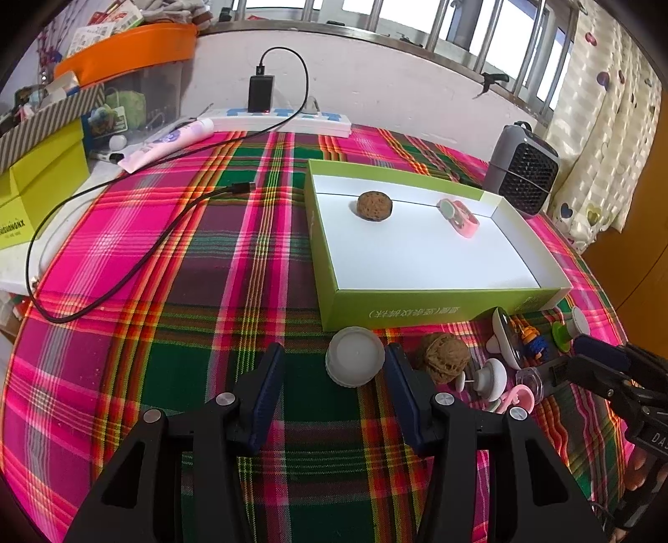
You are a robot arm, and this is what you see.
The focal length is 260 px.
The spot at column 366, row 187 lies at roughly 23.2 cm from the camera.
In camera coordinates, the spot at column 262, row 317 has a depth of 13.9 cm.
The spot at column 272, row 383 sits 9.2 cm from the camera.
